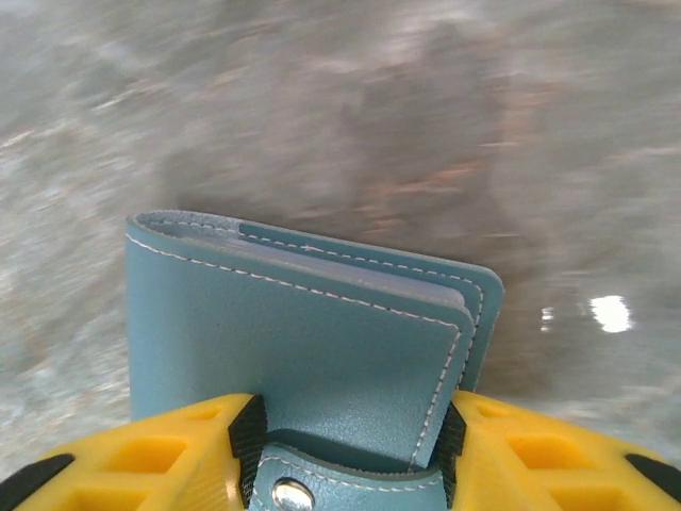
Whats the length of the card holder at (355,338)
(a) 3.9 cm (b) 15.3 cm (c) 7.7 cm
c
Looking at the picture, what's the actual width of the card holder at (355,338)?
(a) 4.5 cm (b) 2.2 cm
a
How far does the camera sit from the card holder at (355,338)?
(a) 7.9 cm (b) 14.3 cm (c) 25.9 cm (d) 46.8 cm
a
